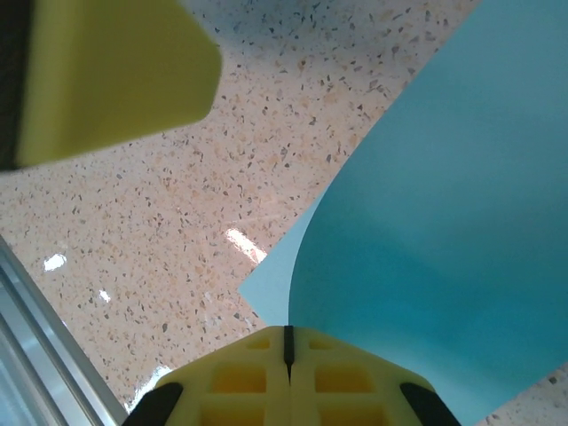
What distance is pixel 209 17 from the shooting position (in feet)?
0.55

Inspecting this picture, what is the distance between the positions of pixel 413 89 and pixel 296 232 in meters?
0.07

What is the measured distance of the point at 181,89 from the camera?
0.07m

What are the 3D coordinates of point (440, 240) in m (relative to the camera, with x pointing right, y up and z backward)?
(0.055, -0.008, -0.123)

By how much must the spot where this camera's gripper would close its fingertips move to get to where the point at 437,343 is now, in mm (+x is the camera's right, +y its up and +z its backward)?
(53, -11, -30)

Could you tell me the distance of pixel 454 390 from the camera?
0.12 meters

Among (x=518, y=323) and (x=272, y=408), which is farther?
(x=518, y=323)

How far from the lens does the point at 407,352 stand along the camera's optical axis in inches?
5.07

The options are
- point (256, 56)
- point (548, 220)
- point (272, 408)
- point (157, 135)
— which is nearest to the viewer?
point (272, 408)

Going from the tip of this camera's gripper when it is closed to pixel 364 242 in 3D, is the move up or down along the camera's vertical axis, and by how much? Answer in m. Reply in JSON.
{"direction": "up", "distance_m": 0.024}

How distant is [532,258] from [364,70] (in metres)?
0.09

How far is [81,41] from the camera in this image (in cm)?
4.6

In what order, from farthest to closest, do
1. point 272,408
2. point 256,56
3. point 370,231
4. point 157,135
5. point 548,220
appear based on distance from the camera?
point 157,135 > point 256,56 > point 370,231 > point 548,220 > point 272,408

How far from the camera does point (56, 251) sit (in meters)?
0.23

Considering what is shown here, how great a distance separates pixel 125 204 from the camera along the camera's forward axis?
198 millimetres

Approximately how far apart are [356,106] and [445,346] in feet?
0.31

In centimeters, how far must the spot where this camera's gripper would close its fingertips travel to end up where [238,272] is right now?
7.5

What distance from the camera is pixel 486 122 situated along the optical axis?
0.380ft

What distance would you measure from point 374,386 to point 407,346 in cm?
7.4

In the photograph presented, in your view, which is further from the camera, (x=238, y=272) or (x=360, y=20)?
(x=238, y=272)

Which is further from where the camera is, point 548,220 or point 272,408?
point 548,220

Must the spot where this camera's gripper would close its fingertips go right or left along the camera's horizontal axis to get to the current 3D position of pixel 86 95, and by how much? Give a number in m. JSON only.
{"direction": "left", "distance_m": 0.030}

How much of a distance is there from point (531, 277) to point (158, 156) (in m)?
0.17

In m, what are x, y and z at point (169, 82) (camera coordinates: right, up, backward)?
(-0.021, 0.024, -0.063)

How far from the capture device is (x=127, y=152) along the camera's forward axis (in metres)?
0.20

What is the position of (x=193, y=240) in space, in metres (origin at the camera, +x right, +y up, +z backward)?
(-0.047, -0.012, -0.176)

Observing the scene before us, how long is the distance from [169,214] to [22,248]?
148mm
